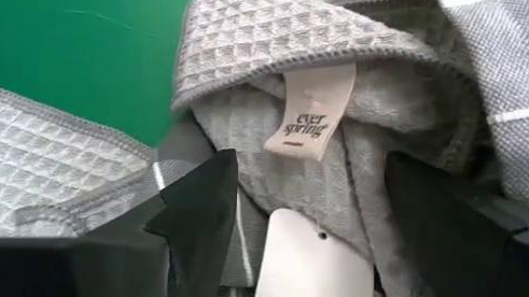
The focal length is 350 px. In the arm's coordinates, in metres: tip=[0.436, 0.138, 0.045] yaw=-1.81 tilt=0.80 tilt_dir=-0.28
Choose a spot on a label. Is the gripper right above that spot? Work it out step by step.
Label: pixel (310, 114)
Spot straight below the gripper: (316, 167)
Gap right in the picture ≈ -0.002 m
Gap up in the picture ≈ 0.014 m
Picture right, in the arm's axes = (cos(yaw), sin(yaw)) = (cos(-1.81), sin(-1.81)) = (-0.237, -0.972)
Picture up, in the arm's axes = (-sin(yaw), cos(yaw)) = (0.972, -0.237)
Move = gap right × picture right + gap up × picture up = -0.002 × (-0.237, -0.972) + 0.014 × (0.972, -0.237) = (0.014, -0.001) m
New position = tip + move = (0.436, 0.138) + (0.014, -0.001) = (0.450, 0.137) m
Distance to move = √(0.014² + (-0.001)²) = 0.014 m
Lined up (within 0.02 m)? 0.014 < 0.02, so yes
